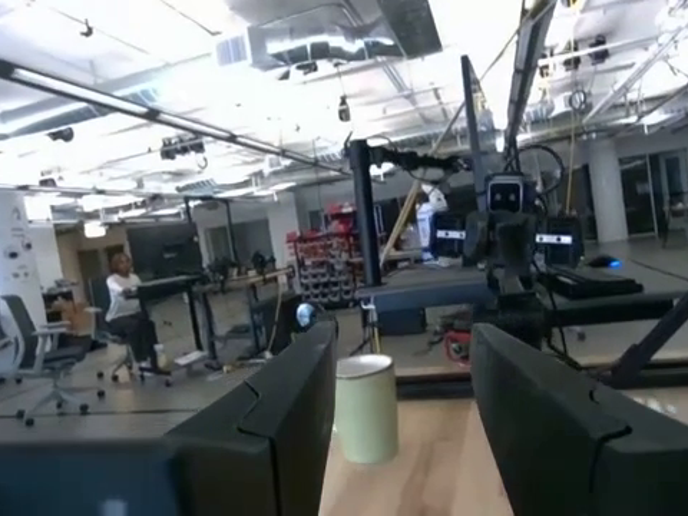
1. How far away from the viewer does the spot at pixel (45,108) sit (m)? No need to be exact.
Looks like 4.05 m.
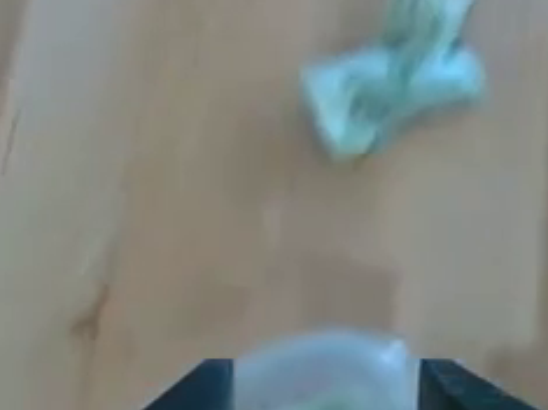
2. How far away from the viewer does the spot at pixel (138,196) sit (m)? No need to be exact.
Looks like 0.24 m.
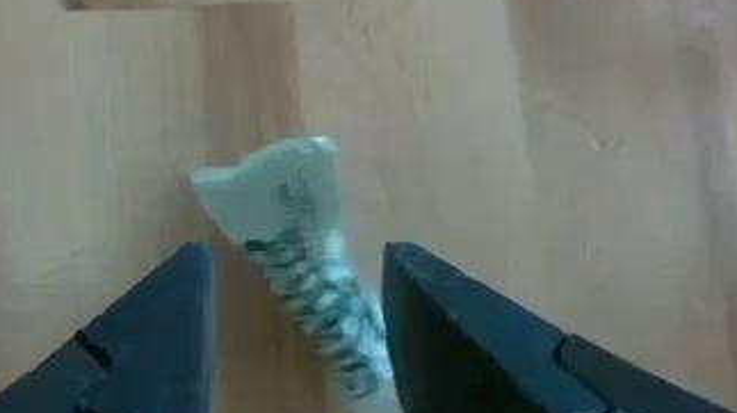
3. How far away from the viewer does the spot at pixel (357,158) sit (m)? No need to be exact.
Looks like 0.14 m.
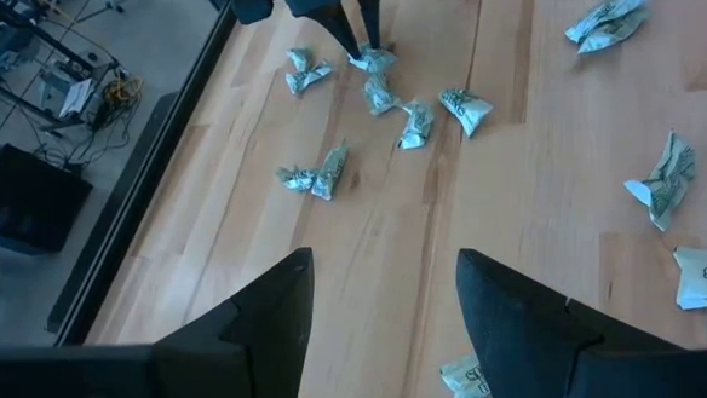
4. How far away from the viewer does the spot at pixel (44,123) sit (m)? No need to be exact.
Looks like 2.89 m.
